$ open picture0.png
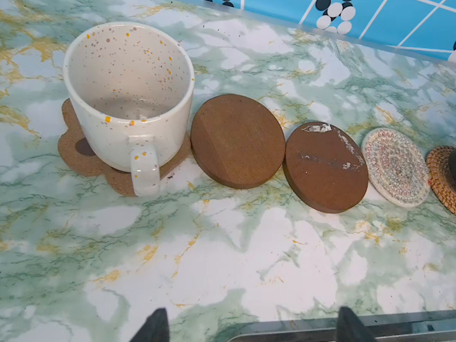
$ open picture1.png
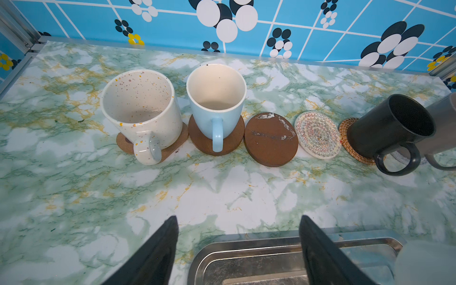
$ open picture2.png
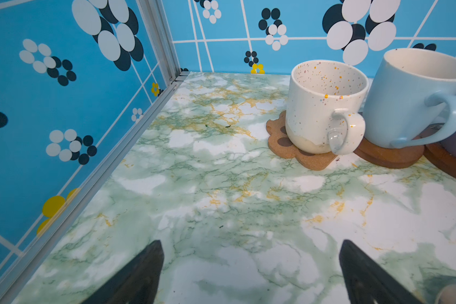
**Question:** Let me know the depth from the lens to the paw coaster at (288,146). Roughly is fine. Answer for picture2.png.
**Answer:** about 274 mm

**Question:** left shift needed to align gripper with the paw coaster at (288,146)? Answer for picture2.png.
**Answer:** no

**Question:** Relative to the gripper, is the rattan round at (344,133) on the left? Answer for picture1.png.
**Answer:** no

